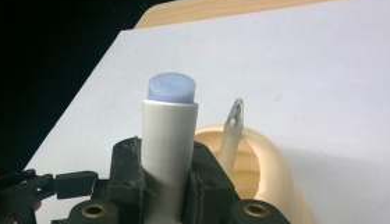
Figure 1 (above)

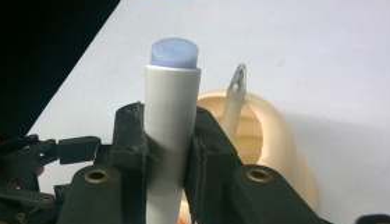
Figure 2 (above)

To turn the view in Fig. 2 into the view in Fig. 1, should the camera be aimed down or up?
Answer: up
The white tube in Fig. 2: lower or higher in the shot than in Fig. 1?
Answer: higher
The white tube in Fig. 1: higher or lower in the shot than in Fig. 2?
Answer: lower
